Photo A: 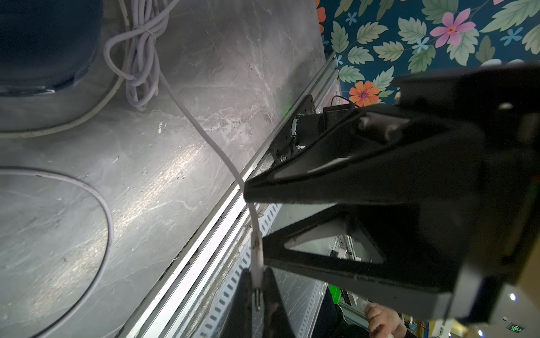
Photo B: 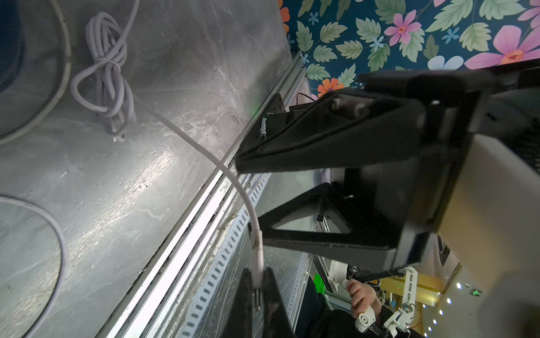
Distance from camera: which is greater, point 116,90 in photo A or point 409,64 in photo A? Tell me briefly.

My answer is point 409,64 in photo A.

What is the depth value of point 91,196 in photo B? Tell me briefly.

It's roughly 185mm from the lens.

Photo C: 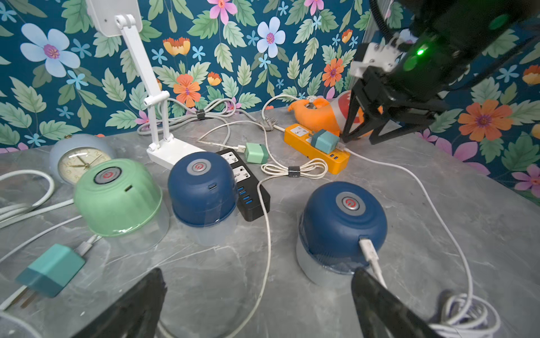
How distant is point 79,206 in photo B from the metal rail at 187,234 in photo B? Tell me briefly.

I get 130mm.

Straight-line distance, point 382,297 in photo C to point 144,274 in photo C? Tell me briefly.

Around 285mm.

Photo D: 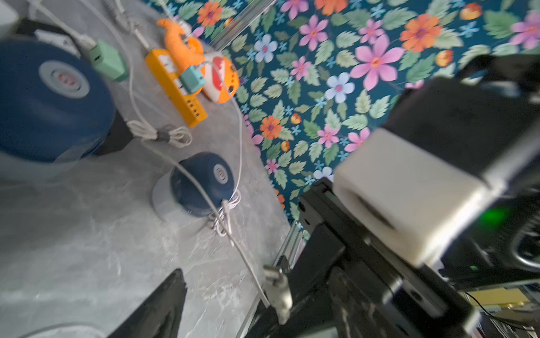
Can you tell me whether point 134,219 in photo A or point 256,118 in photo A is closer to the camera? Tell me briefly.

The nearer one is point 134,219 in photo A.

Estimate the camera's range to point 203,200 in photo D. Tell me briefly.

259mm.

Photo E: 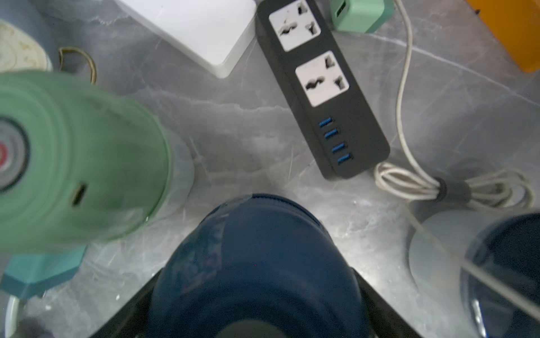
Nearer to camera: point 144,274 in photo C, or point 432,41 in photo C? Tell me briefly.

The closer one is point 432,41 in photo C.

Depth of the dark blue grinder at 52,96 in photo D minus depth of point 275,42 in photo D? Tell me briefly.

Something like -548mm.

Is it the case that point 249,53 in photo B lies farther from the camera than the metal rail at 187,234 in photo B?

yes

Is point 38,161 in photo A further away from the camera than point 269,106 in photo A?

no

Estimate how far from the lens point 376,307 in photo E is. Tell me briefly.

Close to 68mm.

